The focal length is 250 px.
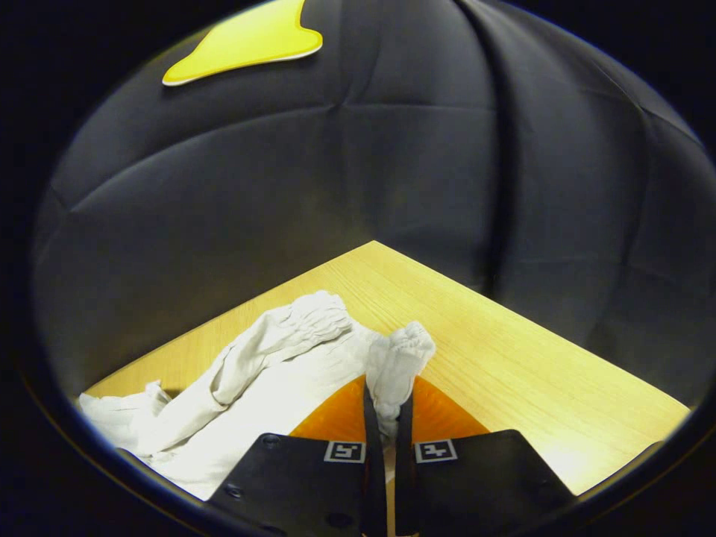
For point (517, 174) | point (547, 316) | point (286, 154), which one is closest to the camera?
point (286, 154)

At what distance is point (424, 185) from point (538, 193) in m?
0.189

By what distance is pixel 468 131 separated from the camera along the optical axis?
0.944 feet

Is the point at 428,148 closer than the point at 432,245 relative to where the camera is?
Yes

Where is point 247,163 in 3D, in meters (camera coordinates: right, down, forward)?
(-0.120, -0.126, 0.213)

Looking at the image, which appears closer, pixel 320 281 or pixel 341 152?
pixel 341 152

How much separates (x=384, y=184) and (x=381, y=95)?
150 mm

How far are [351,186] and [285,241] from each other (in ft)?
0.389

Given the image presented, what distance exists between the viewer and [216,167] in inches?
7.67

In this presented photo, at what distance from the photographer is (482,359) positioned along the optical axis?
0.186 metres

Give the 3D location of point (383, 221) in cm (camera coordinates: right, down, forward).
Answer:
(3.9, -8.3, 36.7)

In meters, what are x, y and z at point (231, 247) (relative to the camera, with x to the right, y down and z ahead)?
(-0.152, -0.029, 0.257)

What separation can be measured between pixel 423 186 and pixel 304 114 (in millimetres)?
222

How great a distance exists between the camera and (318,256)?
13.38 inches

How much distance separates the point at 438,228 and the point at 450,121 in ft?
0.687

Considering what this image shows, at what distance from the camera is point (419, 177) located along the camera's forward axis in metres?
0.341

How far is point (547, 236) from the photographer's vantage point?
11.88 inches

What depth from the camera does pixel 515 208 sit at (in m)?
0.318

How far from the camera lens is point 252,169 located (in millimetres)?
220

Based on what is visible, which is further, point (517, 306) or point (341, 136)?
point (517, 306)

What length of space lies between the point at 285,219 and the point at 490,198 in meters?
0.323

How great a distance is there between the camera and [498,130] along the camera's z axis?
26.8cm

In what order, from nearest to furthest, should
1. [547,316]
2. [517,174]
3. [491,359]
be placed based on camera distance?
[491,359]
[517,174]
[547,316]
